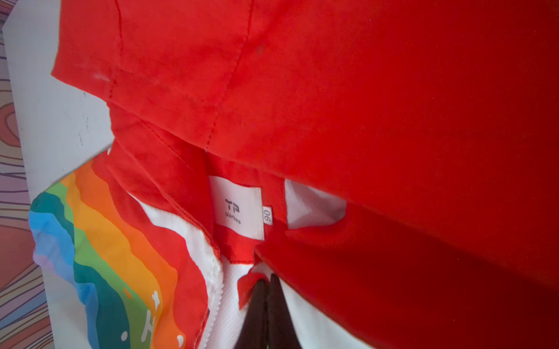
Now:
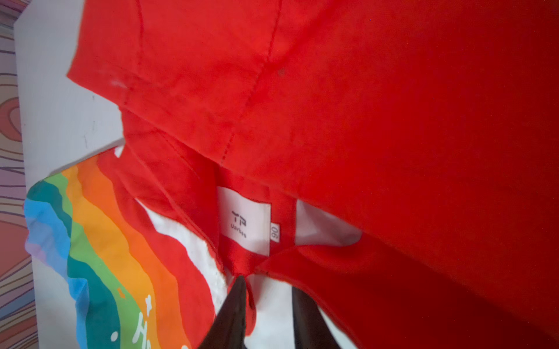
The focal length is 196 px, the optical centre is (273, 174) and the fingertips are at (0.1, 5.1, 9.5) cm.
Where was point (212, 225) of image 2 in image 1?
[206, 214]
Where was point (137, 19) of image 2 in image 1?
[115, 7]
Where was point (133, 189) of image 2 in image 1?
[126, 184]
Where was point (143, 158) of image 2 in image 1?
[131, 151]
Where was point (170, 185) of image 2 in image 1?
[159, 175]
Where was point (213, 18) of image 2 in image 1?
out of view
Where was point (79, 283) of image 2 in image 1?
[86, 288]
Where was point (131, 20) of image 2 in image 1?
[109, 9]
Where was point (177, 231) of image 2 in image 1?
[174, 223]
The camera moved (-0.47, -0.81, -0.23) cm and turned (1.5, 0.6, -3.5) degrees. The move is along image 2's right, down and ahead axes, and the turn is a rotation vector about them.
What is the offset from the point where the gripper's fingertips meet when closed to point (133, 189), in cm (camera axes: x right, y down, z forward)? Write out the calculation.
Same point in image 1: (126, 184)
Lens distortion: small, but non-square pixels can throw off triangulation
Depth by eye ≈ 13.4 cm
Right of the camera = (x - centre x) · depth / focal length = (133 - 273) · 13.4 / 196 = -9.6 cm
Down from the camera = (y - centre y) · depth / focal length = (189 - 174) · 13.4 / 196 = 1.0 cm
Offset = (right, down, depth) - fingertips = (-9.6, 1.0, 13.4) - (0.1, 5.1, 9.5) = (-9.7, -4.1, 3.9) cm
Would closing now pinch that exact spot? no
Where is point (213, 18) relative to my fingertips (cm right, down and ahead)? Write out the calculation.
Same point in image 1: out of view, so can't triangulate
Depth by eye ≈ 7.8 cm
Right of the camera ≈ -2.4 cm
Down from the camera ≈ -5.8 cm
Offset = (right, down, depth) - fingertips = (-2.4, -5.8, 7.8) - (0.1, 5.1, 9.5) = (-2.5, -10.9, -1.7) cm
Would closing now pinch that exact spot? no
